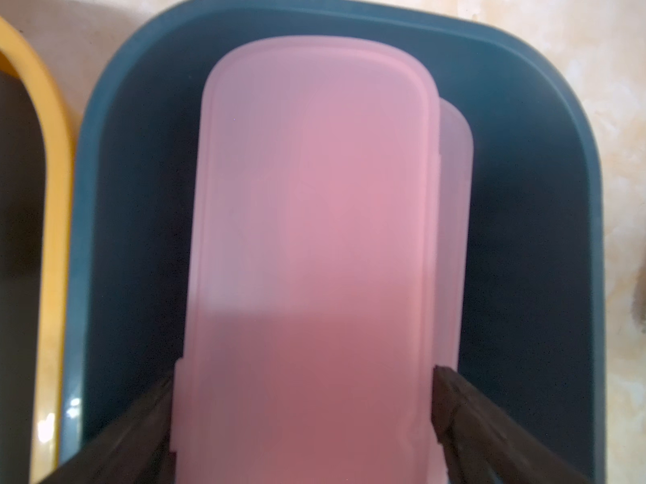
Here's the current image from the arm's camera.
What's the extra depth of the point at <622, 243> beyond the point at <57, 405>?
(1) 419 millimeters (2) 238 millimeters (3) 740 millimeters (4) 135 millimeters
4
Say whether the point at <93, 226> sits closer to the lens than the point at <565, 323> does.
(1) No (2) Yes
2
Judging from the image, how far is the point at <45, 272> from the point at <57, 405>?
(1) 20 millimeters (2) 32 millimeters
2
